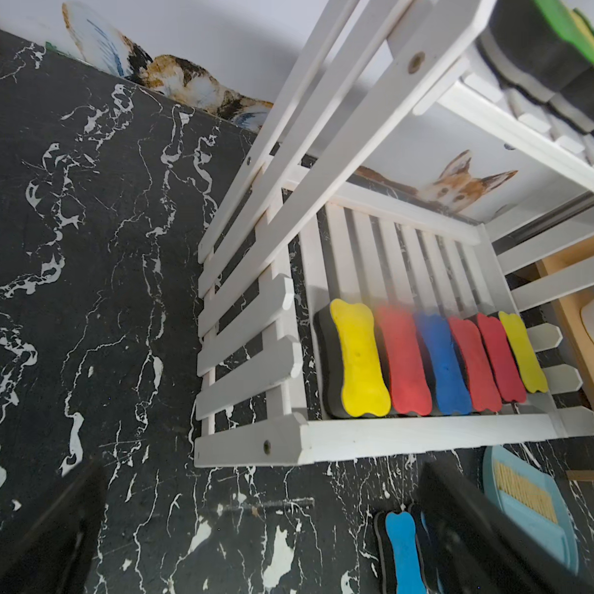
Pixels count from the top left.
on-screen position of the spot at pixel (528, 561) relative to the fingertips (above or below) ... below
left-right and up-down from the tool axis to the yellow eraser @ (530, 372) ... 23 cm to the right and 10 cm down
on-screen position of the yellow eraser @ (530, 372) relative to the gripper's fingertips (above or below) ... above
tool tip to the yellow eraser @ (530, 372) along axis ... 16 cm
